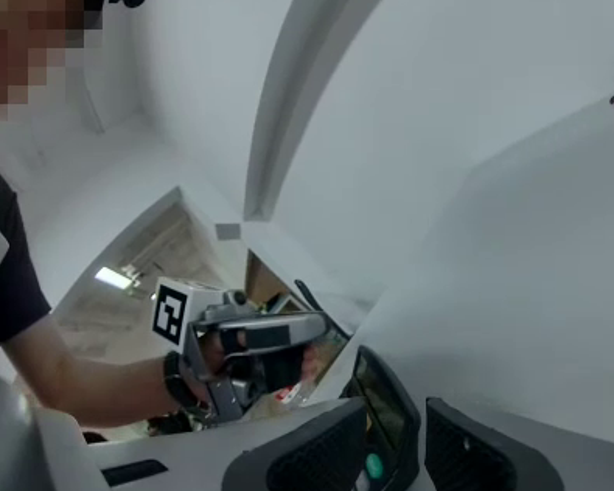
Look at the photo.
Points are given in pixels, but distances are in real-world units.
the spot at pixel (367, 80) / the spot at pixel (569, 288) distance: 71.2cm
the spot at pixel (367, 80) depth value: 60.0cm
camera range to the spot at pixel (305, 331): 21.9cm
the spot at pixel (373, 254) z distance from camera: 108.8cm
the spot at pixel (173, 252) depth estimate: 356.6cm
the spot at pixel (373, 254)–the spot at pixel (173, 252) distance: 340.1cm
Euclidean distance the spot at pixel (209, 275) to the spot at pixel (305, 331): 509.0cm
the spot at pixel (209, 275) depth value: 487.6cm
